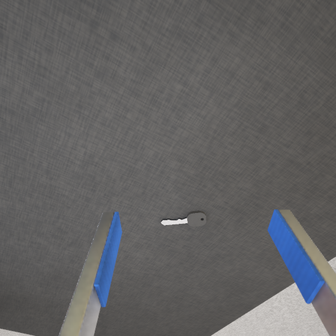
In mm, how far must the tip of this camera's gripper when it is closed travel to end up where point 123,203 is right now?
138

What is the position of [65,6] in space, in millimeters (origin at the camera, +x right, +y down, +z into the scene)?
(-68, -107, 141)

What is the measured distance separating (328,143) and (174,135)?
14.1cm

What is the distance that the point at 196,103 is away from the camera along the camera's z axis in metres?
0.174

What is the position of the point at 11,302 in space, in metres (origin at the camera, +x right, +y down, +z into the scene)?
(-0.257, 0.221, 0.348)

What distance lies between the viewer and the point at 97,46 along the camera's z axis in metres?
0.153

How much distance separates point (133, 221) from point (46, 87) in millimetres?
160

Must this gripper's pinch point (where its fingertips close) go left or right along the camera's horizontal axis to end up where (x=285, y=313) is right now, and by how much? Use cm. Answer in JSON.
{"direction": "right", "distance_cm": 110.1}

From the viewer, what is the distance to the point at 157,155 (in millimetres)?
200

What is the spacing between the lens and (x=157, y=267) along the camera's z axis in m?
0.295

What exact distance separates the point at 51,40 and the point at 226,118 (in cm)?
14.5

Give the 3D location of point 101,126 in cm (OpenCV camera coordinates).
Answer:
(-5.8, -3.6, 18.5)

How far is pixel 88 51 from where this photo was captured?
155 millimetres

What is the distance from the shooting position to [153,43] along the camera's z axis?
15.2 cm

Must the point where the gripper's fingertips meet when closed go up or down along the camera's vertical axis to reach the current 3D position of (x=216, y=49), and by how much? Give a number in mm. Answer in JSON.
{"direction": "up", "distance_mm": 114}

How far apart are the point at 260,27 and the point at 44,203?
25.8 cm

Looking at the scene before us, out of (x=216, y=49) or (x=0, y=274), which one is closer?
(x=216, y=49)

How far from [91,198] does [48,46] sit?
142 millimetres

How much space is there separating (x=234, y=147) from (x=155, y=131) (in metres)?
0.075

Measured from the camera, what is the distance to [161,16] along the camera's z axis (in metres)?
0.144

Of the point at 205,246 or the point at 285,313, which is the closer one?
the point at 205,246

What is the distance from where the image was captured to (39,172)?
0.211 meters

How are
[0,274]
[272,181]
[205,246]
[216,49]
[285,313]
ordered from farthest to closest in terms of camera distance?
[285,313], [0,274], [205,246], [272,181], [216,49]

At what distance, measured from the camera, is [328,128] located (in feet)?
0.608

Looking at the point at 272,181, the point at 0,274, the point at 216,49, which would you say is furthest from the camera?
the point at 0,274

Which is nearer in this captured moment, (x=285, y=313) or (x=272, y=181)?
(x=272, y=181)

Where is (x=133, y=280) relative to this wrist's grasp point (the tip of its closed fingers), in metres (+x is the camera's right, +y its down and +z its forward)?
(-0.065, 0.138, 0.201)
